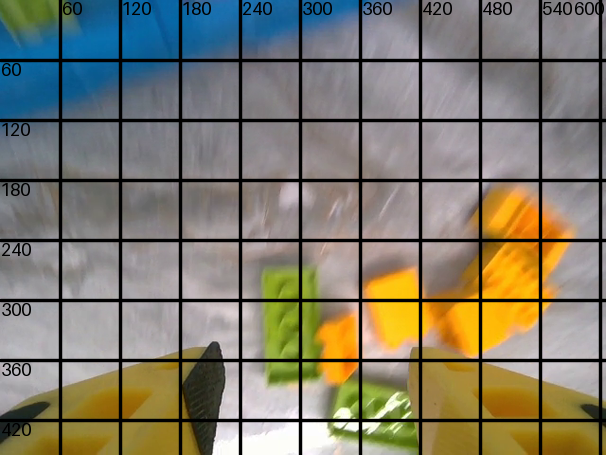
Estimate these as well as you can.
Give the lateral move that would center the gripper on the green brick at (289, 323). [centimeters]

1.3 cm left

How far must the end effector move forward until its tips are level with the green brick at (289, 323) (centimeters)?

9.7 cm

